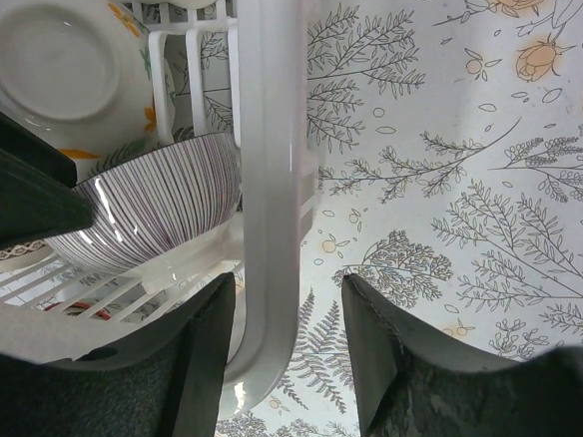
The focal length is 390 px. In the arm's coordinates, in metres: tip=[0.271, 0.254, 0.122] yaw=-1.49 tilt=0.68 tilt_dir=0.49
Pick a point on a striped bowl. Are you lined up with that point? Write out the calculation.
Striped bowl: at (164, 206)
Where the gripper would land if lowered straight down: (289, 280)
Error right in the image: about -0.061 m
Error up in the image: about 0.024 m
Image right, in the arm's axes = (cos(yaw), sin(yaw)) = (cos(-1.49), sin(-1.49)) = (0.081, -0.997)
Image up, in the arm's axes = (-sin(yaw), cos(yaw)) = (0.997, 0.081)
Move = error right * image right + error up * image up = -0.061 * (0.081, -0.997) + 0.024 * (0.997, 0.081) = (0.019, 0.063) m
Target = tip + move = (0.271, 0.254) + (0.019, 0.063) = (0.290, 0.317) m
Distance to move = sqrt(0.019^2 + 0.063^2) = 0.066 m
Lined up (within 0.02 m)? 0.066 >= 0.02, so no
